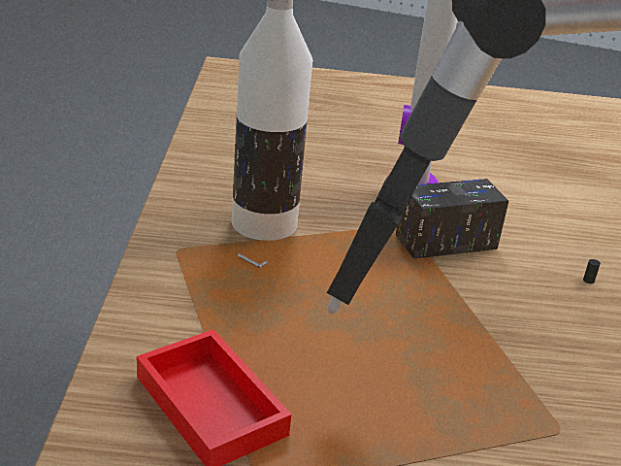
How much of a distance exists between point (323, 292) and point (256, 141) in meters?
0.20

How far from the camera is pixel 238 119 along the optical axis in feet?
3.53

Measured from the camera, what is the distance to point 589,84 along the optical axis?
147.35 inches

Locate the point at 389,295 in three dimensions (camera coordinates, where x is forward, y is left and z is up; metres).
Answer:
(1.058, -0.095, -0.075)

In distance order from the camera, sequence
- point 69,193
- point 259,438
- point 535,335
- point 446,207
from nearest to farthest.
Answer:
point 259,438, point 535,335, point 446,207, point 69,193

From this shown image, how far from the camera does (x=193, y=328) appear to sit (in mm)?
974

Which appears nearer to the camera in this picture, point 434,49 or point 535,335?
point 535,335

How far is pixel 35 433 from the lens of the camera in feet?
5.88

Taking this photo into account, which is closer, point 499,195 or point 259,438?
point 259,438

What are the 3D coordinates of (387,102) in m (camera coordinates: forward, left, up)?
(1.556, -0.137, 0.231)

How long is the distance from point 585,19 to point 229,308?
0.51 m

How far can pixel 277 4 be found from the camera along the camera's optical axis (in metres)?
1.00

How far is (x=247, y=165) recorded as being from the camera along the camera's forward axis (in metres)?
1.09

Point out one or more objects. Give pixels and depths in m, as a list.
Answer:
- box (452, 218): 1.115 m
- cap (591, 271): 1.110 m

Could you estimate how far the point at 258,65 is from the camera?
101.6 centimetres

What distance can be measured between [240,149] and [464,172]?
418 millimetres

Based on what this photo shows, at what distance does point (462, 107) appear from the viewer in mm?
725

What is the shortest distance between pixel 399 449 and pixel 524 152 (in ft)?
2.38
